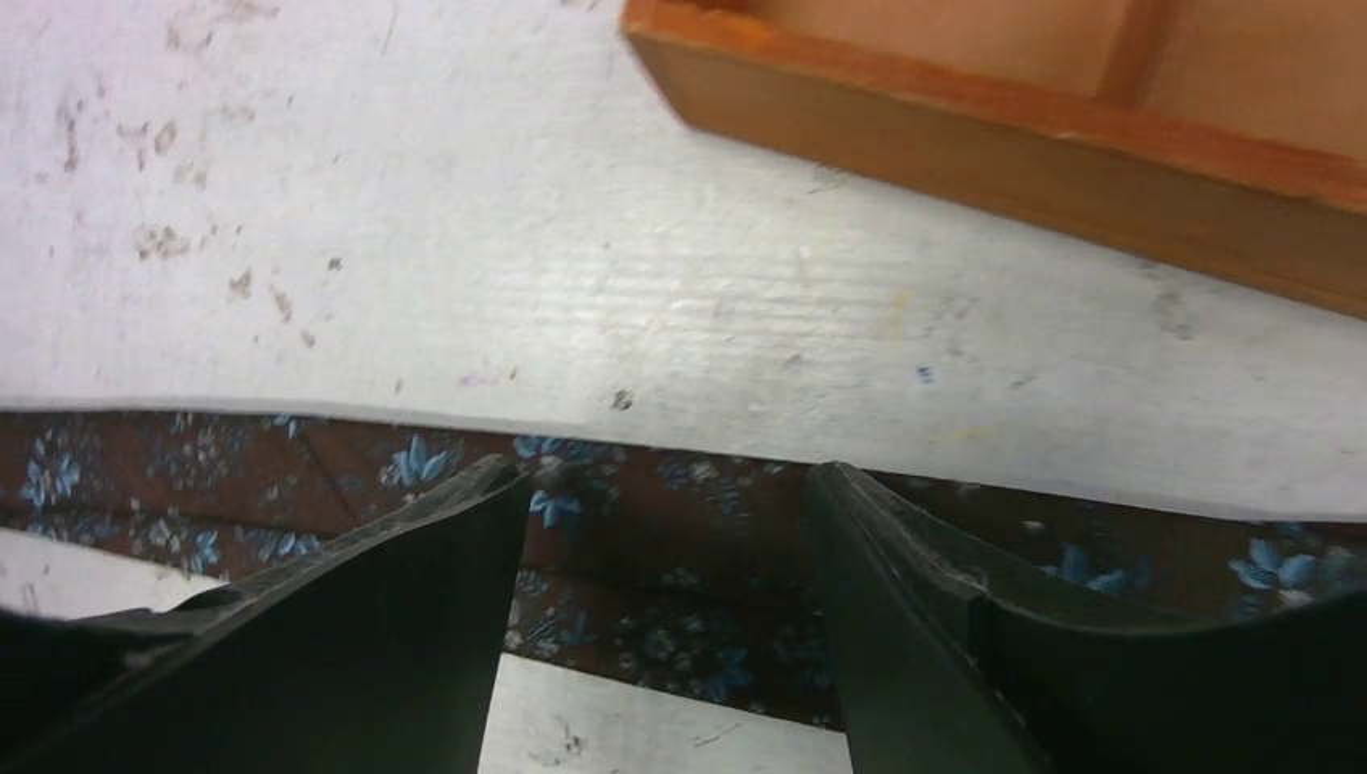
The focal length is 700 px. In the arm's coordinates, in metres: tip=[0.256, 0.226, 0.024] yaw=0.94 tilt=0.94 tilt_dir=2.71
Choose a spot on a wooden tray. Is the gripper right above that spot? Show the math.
Wooden tray: at (1146, 124)
Spot straight below the gripper: (685, 465)
Error right in the picture ≈ 0.084 m
Error up in the picture ≈ 0.055 m
Picture right, in the arm's axes = (cos(yaw), sin(yaw)) = (cos(0.94), sin(0.94)) = (0.590, 0.808)
Picture up, in the arm's axes = (-sin(yaw), cos(yaw)) = (-0.808, 0.590)
Move = error right * picture right + error up * picture up = 0.084 * (0.590, 0.808) + 0.055 * (-0.808, 0.590) = (0.005, 0.100) m
Target = tip + move = (0.256, 0.226) + (0.005, 0.100) = (0.261, 0.326) m
Distance to move = sqrt(0.005^2 + 0.100^2) = 0.100 m
Lined up (within 0.02 m)? 0.100 >= 0.02, so no
